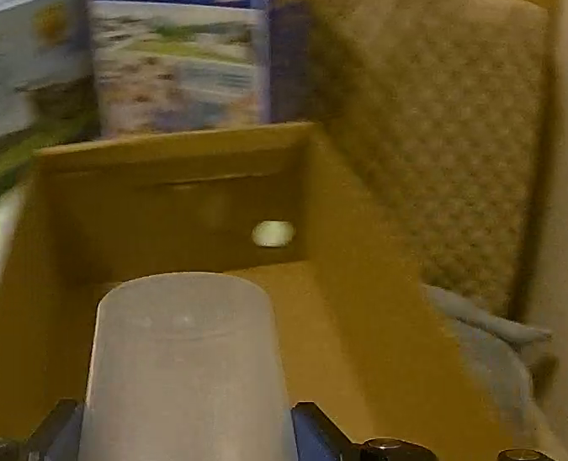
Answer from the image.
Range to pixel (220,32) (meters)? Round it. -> about 0.60 meters
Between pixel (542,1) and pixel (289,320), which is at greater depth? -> pixel (542,1)
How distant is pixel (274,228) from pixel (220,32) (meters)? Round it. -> about 0.22 meters
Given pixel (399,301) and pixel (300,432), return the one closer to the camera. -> pixel (300,432)
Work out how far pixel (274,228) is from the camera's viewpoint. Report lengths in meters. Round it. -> about 0.52 meters
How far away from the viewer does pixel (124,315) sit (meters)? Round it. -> about 0.14 meters
